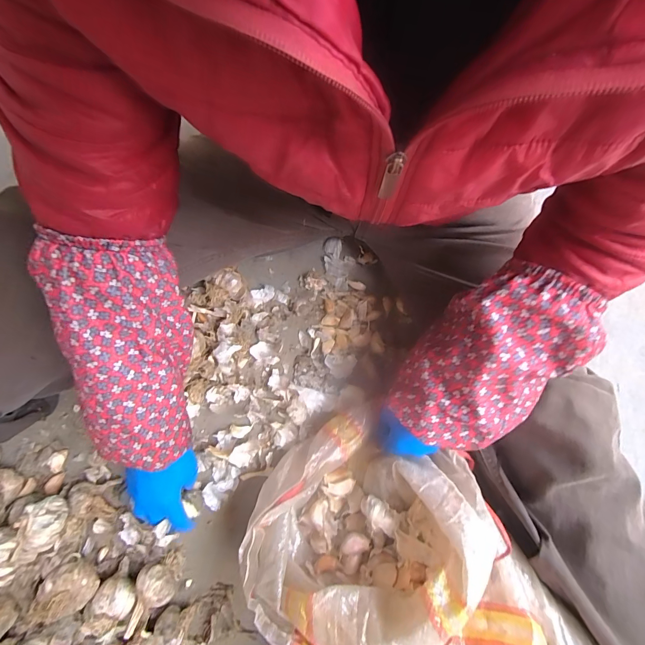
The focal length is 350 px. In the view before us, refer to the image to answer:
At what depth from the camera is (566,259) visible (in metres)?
0.288

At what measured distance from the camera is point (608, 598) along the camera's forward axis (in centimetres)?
36.8

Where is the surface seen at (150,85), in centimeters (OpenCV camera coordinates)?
(-8.2, -11.4, 16.6)

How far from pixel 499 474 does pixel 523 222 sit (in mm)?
308

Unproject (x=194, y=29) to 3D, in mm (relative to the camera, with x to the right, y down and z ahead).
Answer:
(-53, -120, 142)

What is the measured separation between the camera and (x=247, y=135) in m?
0.188

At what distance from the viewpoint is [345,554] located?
15.32 inches

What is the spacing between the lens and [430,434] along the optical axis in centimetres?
36.0

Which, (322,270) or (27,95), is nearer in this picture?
(27,95)

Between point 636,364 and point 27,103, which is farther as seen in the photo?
point 636,364

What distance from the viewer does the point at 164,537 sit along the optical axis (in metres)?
0.425

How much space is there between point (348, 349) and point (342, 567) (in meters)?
0.265

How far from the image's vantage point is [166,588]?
0.416 m

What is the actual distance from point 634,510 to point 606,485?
0.149 feet

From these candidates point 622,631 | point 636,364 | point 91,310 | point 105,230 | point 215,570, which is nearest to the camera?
point 105,230

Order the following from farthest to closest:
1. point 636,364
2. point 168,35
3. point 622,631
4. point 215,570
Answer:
point 636,364
point 215,570
point 622,631
point 168,35

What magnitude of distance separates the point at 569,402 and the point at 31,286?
1.964 ft

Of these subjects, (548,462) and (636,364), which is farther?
(636,364)

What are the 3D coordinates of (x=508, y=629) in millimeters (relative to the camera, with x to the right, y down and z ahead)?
(199, 329, 371)

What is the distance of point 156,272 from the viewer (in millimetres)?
302

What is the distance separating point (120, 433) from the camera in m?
0.332

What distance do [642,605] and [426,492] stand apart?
25.4 centimetres

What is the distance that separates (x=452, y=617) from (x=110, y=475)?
0.446 metres
